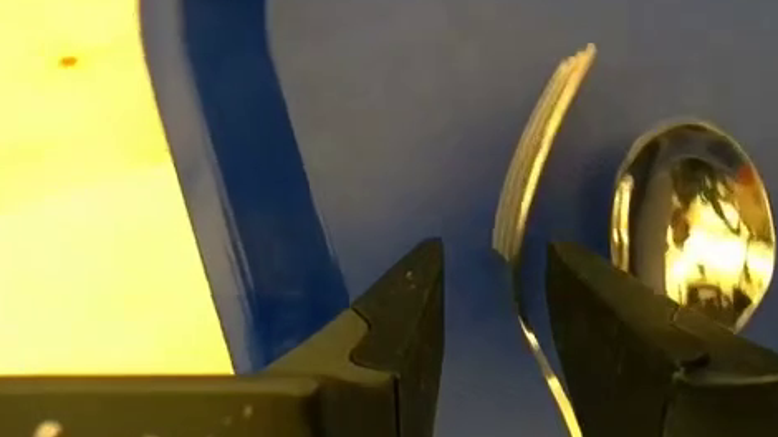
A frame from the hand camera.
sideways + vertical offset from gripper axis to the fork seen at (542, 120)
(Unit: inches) Right: 0.5 inches, then up: 0.9 inches
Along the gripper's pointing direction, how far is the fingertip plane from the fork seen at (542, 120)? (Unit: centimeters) About 3.1 centimeters
